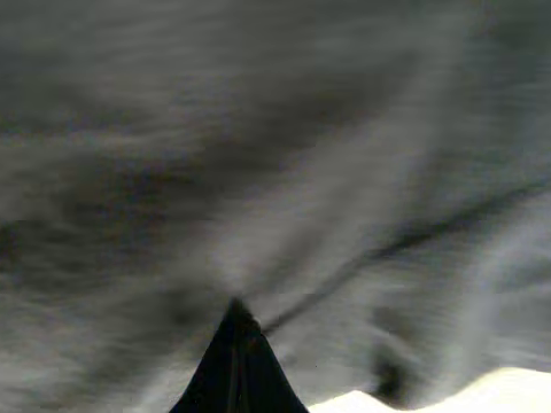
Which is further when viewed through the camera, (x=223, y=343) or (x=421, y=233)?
(x=421, y=233)

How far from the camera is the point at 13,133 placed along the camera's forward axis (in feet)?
0.216

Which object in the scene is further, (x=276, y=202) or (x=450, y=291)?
(x=450, y=291)

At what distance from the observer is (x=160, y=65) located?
0.221ft

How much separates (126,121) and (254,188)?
0.108 feet

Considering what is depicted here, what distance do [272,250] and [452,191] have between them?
0.199 ft

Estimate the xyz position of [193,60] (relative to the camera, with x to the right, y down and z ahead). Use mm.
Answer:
(-15, -27, 69)

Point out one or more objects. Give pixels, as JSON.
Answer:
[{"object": "blurred fabric", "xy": [105, 172]}]

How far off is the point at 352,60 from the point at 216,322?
0.078 meters

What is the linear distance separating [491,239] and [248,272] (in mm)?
86

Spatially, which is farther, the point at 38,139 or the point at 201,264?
the point at 201,264

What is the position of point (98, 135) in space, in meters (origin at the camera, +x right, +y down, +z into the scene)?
(-0.035, -0.014, 0.071)

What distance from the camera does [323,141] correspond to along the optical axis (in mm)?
90

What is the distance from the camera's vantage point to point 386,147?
3.91 inches

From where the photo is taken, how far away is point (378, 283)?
0.129 meters

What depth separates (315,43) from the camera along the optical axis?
2.90 inches

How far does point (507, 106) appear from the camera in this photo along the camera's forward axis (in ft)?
0.351

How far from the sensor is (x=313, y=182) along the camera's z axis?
0.096 metres
